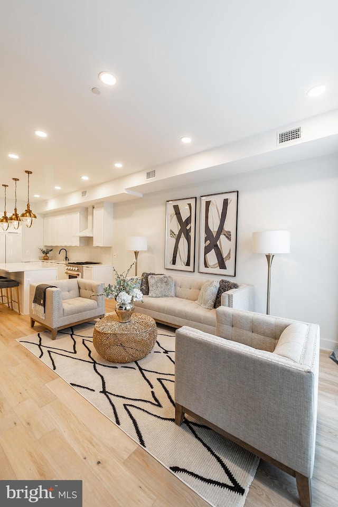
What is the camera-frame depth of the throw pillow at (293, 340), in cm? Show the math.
Edges: (302, 322), (288, 358)
Real span across the view ≈ 25.7 cm
Span in the image = √((302 - 288)² + (358 - 322)²) = 39 px
Focal length ≈ 220 px
Distance = focal length × real span / span in the image = 220 × 25.7 / 39 = 145.0 cm
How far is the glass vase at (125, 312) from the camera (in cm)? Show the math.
Edges: (124, 303), (124, 322)
Real span across the view ≈ 23.5 cm
Span in the image = 322 - 303 = 19 px
Distance = focal length × real span / span in the image = 220 × 23.5 / 19 = 272.1 cm
